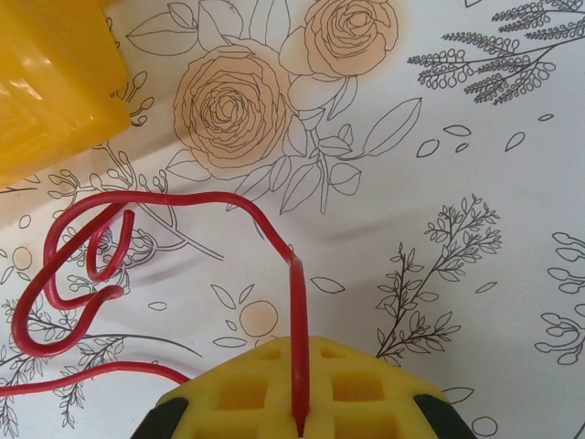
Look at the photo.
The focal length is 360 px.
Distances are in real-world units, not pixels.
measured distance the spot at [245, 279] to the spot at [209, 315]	1.7 centimeters
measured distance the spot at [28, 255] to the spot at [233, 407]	10.7 centimeters
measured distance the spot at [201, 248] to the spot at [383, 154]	6.3 centimeters
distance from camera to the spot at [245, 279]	11.0 centimeters
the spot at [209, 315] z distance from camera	11.4 centimeters
